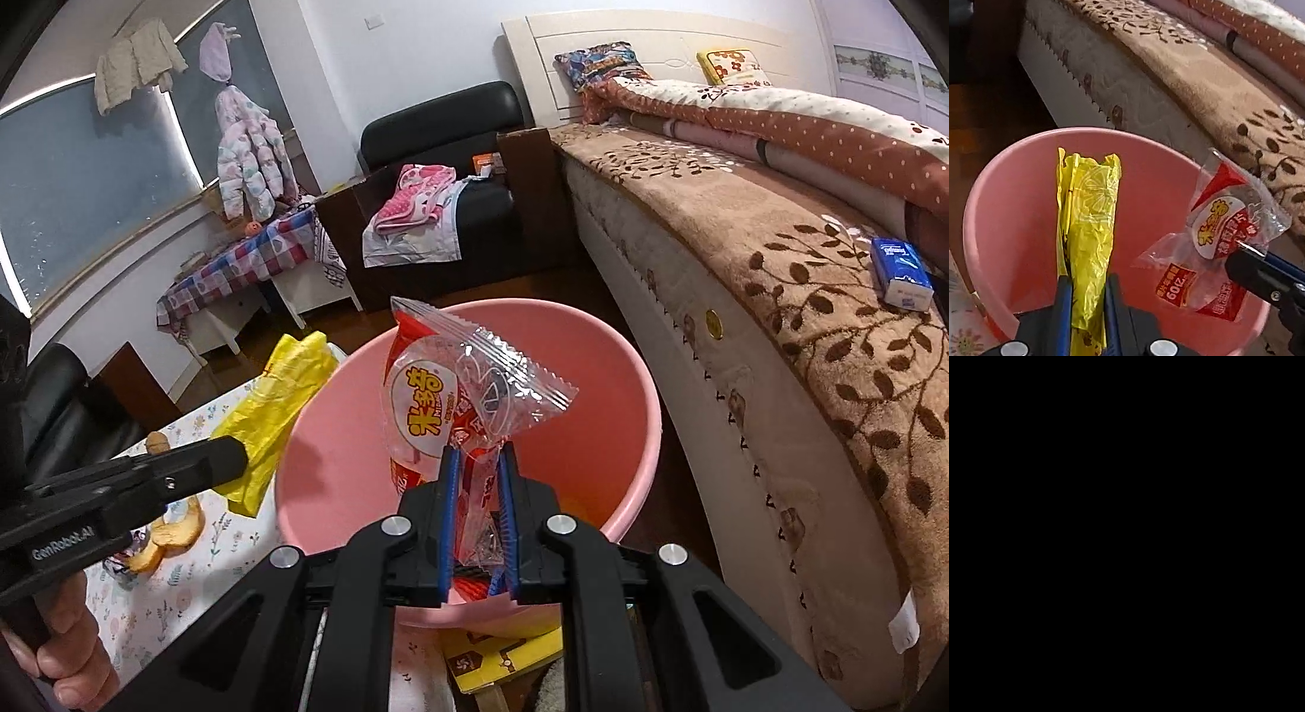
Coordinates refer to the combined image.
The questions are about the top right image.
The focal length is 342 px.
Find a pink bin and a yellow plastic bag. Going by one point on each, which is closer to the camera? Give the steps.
Pink bin: at (993, 235), depth: about 23.2 cm
Yellow plastic bag: at (1088, 224), depth: about 13.4 cm
Depths: 13.4 < 23.2
Closer: yellow plastic bag
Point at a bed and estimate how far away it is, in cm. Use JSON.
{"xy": [1204, 79], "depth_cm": 53.9}
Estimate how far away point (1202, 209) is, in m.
0.181
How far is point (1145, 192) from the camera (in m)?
0.325
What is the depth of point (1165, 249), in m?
0.193
